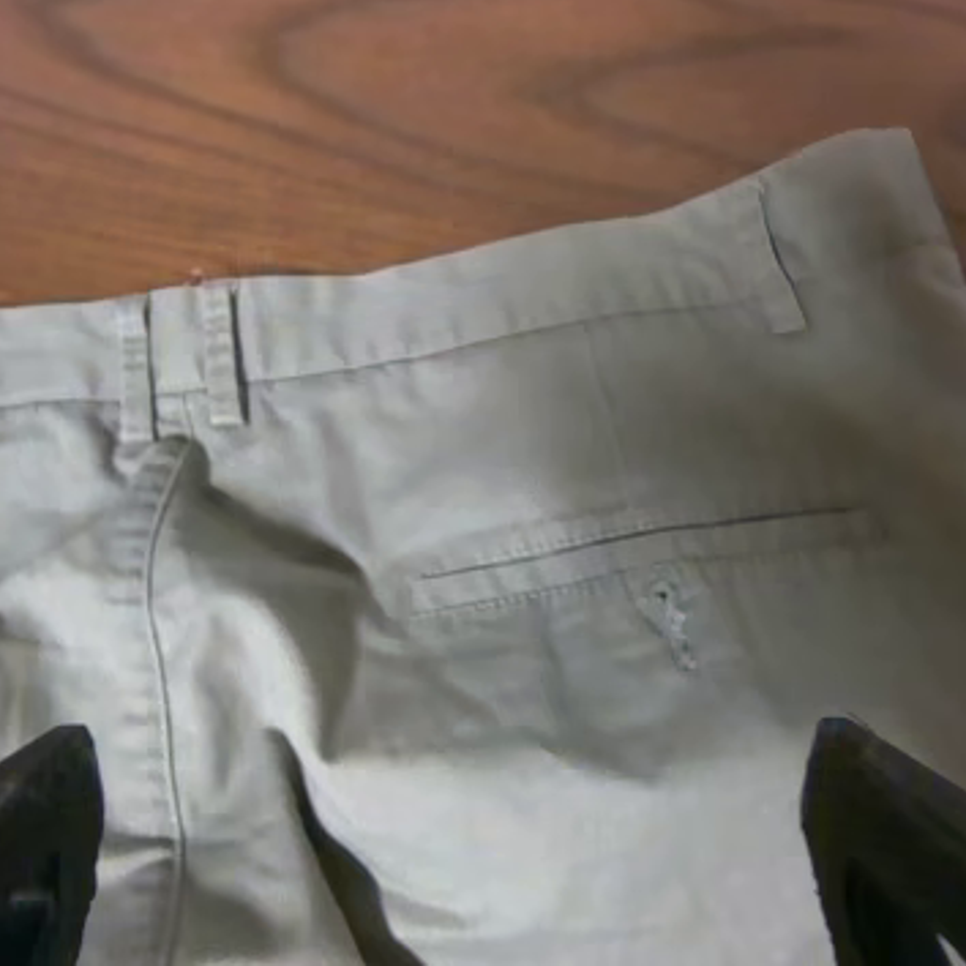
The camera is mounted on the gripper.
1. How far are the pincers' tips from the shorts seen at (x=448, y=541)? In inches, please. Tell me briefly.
Approximately 6.8 inches.
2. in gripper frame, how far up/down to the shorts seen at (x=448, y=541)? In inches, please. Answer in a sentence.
In gripper coordinates, the vertical correction needed to align with the shorts seen at (x=448, y=541) is 2.3 inches down.
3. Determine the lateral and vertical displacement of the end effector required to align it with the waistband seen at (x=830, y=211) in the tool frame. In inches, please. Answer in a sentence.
The gripper should go 4.8 inches to the right and 1.2 inches up.
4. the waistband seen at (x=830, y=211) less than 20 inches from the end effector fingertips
yes
